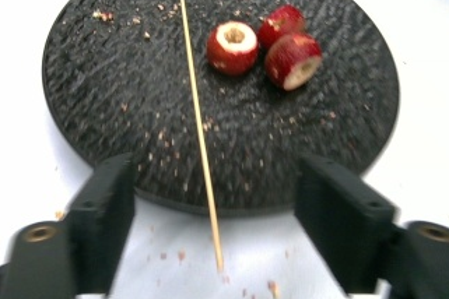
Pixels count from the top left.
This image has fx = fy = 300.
Operator: So how far is the fruit at [231, 45] from the thin wooden skewer at [183, 11]? I need it in mm. Leave out the unit.
Robot: 57
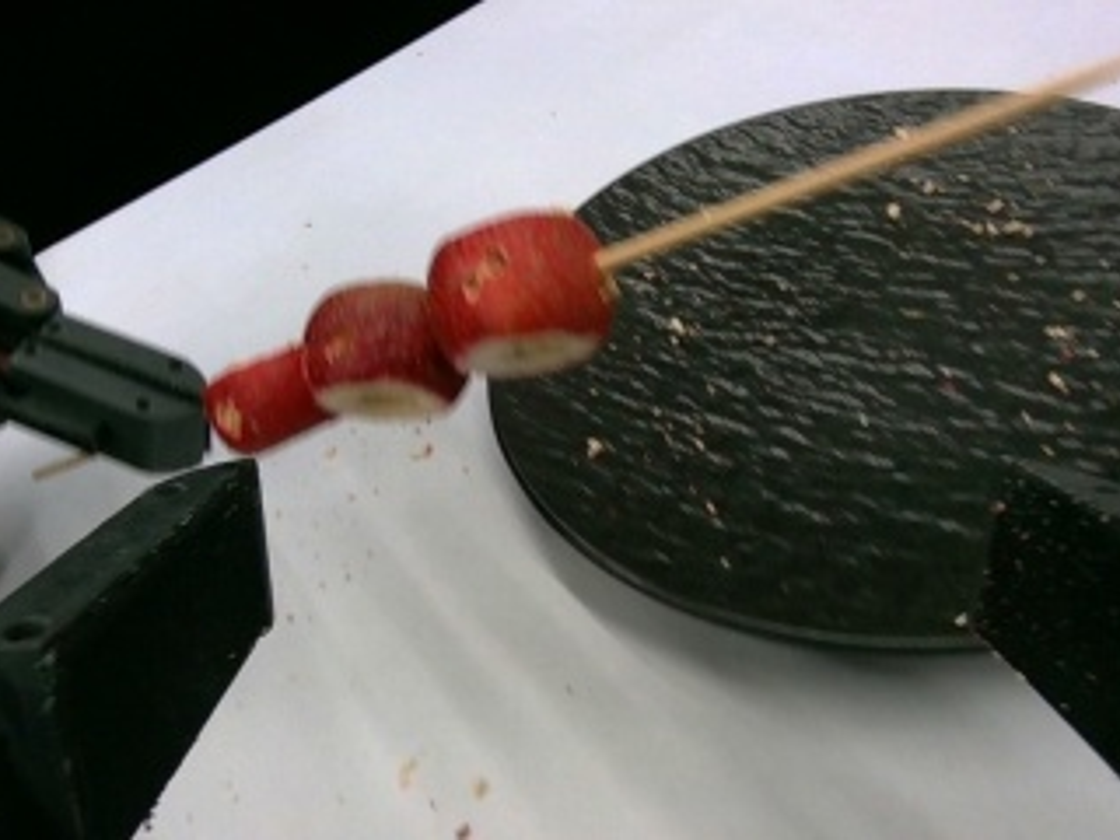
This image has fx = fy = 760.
Operator: So how far is the fruit at [519, 288] from the round black plate at [1020, 302]? I need it in mm. Leave out the unit.
Robot: 156
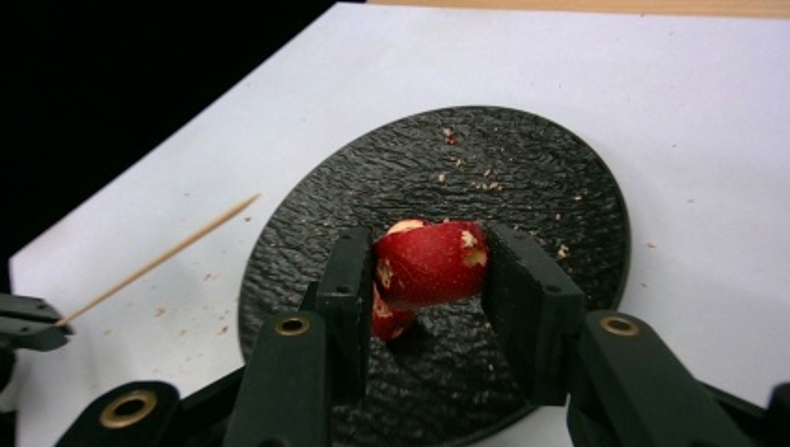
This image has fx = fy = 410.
Operator: So how far is the fruit at [431, 256] from the thin wooden skewer at [226, 216]? I need it in mm. Leave out the unit.
Robot: 288
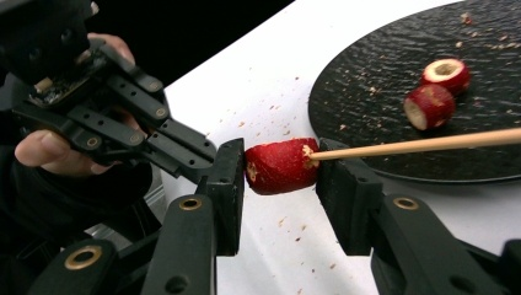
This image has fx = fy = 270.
Operator: So how far is the black plate at [368, 78] from the fruit at [280, 169]? I need it in mm. Leave out the unit.
Robot: 203
